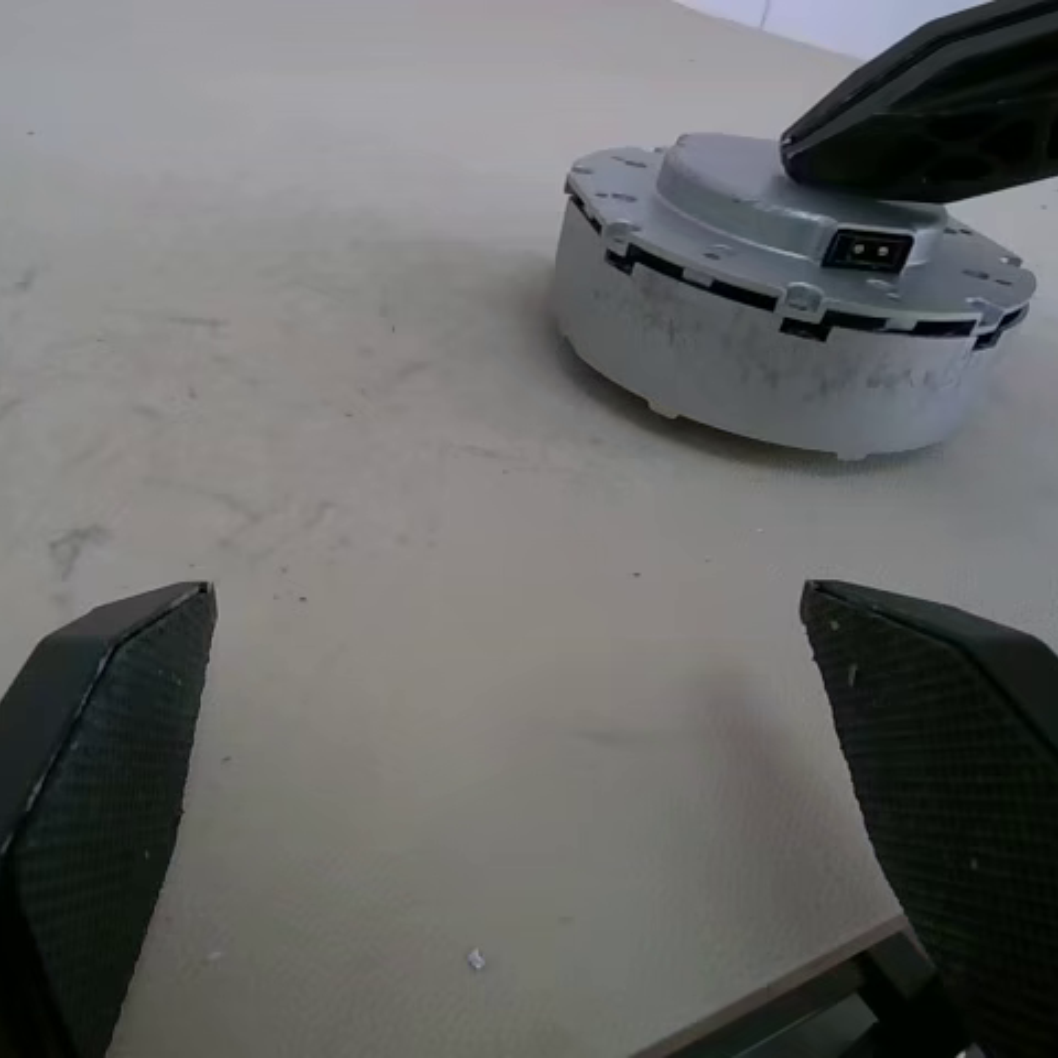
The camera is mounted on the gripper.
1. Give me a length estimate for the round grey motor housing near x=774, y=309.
91 millimetres
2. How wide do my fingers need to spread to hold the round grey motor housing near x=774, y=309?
52 millimetres
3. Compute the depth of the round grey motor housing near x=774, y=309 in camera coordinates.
157 millimetres
